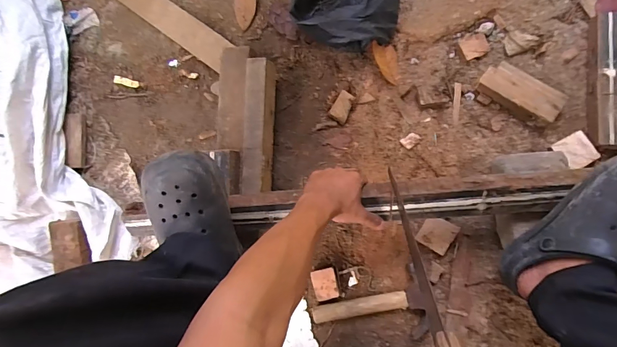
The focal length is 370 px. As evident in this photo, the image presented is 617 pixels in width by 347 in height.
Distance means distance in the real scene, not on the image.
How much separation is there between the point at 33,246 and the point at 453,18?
92.7 centimetres

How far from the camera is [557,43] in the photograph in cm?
69.3

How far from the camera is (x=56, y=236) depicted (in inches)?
26.46

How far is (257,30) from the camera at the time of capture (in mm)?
743

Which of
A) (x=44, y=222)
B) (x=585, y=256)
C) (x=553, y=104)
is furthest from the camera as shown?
(x=44, y=222)

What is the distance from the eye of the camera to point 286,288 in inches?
12.79

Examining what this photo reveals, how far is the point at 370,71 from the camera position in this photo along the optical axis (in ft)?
2.410

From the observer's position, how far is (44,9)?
2.459 ft

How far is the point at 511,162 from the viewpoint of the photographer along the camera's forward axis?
0.613 m

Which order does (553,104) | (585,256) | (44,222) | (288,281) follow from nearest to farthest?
(288,281) < (585,256) < (553,104) < (44,222)

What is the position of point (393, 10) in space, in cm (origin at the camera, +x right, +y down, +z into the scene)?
(15.9, -30.4, 68.7)

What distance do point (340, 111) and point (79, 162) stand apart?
0.528 m

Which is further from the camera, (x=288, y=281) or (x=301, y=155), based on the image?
(x=301, y=155)

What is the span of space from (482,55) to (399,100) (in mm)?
184

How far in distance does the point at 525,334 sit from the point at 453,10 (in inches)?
24.26

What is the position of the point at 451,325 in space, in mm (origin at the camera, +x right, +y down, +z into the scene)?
(252, 268, 651)

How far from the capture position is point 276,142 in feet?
2.367

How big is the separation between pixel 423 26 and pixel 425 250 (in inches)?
17.07

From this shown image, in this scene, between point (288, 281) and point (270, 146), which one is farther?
point (270, 146)

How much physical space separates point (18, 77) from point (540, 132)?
0.976 metres

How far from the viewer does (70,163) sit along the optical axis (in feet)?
2.348

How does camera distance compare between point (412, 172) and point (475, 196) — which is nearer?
point (475, 196)

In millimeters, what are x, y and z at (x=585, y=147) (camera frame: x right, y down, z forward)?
(488, -45, 652)
